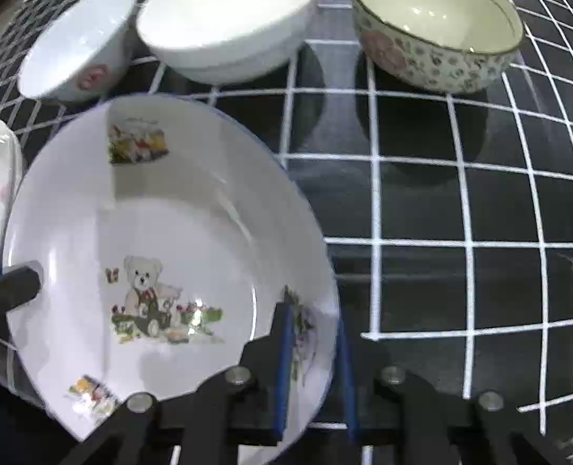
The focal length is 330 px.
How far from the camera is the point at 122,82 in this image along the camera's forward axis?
0.225m

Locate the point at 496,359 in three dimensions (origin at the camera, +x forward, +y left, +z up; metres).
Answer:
(0.144, -0.117, -0.073)

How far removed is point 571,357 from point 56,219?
329mm

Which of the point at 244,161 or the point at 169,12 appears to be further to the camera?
the point at 169,12

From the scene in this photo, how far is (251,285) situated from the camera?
15.0 centimetres

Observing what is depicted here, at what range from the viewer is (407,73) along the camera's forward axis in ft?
0.514

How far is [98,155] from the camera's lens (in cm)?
15.1

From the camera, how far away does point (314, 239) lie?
0.121 meters

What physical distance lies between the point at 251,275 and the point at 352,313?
5.7 cm

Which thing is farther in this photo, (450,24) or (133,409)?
(450,24)

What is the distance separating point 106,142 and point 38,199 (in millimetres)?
55

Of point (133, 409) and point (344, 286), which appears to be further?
point (344, 286)

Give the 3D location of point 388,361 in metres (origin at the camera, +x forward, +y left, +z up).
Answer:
(0.083, -0.028, -0.037)

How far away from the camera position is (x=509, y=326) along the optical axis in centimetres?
14.7

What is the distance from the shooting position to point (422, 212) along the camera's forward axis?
171 mm

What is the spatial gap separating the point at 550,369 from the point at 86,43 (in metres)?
0.436

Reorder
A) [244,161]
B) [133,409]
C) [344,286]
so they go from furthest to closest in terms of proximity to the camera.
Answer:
[344,286]
[244,161]
[133,409]

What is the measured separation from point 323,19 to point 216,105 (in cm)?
11.3

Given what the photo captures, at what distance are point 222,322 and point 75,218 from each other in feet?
0.348

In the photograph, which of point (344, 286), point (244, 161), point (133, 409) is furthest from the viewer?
point (344, 286)

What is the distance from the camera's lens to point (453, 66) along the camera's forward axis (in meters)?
0.136

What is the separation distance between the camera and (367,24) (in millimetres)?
145

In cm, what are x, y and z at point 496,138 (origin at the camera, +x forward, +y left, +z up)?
(17.6, -13.8, 6.3)
